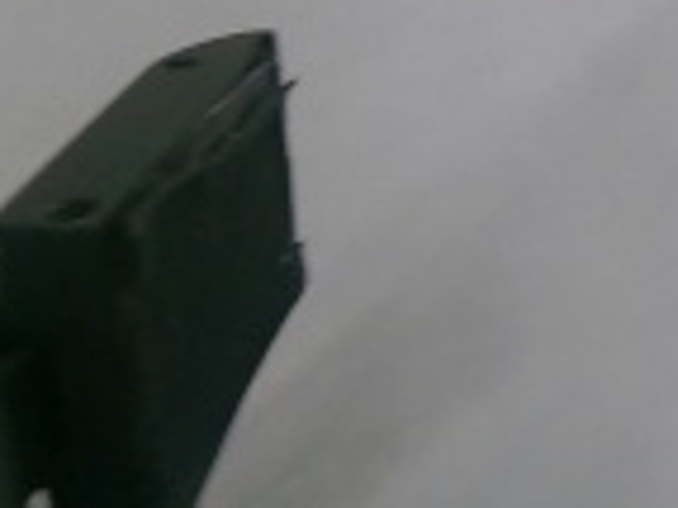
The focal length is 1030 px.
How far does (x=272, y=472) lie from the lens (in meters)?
0.14

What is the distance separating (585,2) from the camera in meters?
0.16

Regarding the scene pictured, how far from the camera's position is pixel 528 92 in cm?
16.0

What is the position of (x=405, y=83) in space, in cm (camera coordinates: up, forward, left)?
(2.7, 16.1, -1.0)

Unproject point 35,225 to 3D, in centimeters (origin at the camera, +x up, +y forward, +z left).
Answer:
(0.2, 7.7, 2.0)

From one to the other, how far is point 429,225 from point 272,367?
30 mm

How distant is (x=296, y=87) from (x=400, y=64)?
0.054ft

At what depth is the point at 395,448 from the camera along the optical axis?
144mm

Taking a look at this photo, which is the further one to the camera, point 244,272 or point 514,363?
point 514,363

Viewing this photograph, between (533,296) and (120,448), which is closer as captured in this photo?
(120,448)

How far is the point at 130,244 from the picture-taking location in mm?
78

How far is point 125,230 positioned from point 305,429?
0.241ft

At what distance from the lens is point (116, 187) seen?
8.0 centimetres

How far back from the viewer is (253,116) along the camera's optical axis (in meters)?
0.10

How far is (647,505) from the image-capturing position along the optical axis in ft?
0.46

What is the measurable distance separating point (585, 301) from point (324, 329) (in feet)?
0.12

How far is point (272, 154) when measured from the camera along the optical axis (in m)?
0.10

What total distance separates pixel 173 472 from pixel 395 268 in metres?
0.07

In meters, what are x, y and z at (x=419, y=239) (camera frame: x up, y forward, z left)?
(0.002, 0.153, -0.012)

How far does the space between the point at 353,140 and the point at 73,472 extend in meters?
0.08

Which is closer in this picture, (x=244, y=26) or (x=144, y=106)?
(x=144, y=106)
